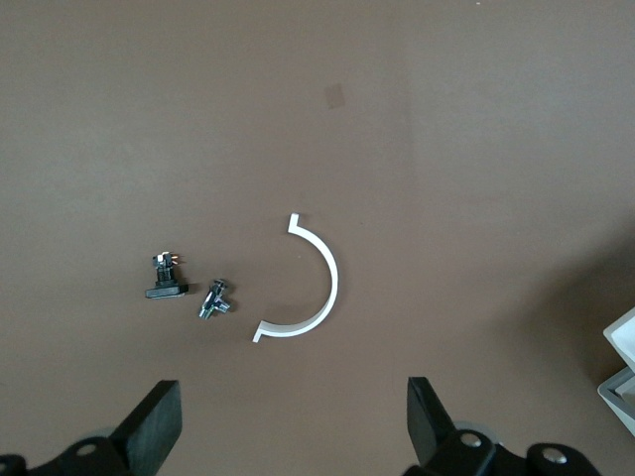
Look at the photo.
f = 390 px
Operator: Could you tell me how far apart the point at (336, 446) and the white curved strip near (332, 284) really are?
Robot: The distance is about 26.7 cm.
Operator: Let me know whether the point at (303, 419) is farther from the camera than 37 cm.
Robot: yes
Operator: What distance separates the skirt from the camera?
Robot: The camera can't see the skirt from here.
